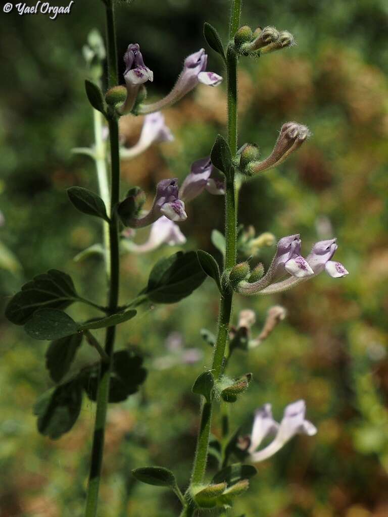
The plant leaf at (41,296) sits 20.1 cm from the camera.
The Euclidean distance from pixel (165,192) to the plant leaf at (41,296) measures 3.6 cm.
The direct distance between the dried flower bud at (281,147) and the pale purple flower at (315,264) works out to 2.4 cm.
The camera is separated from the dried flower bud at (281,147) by 18.7 cm.
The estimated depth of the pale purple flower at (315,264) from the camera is 18.8 cm.
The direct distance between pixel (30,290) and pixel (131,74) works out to 4.9 cm.
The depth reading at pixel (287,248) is 18.6 cm.
